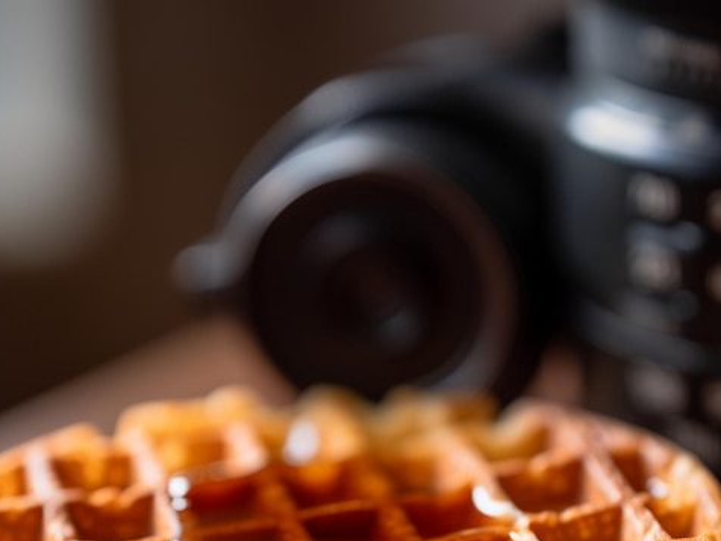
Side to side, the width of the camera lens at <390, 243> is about 66 millimeters.
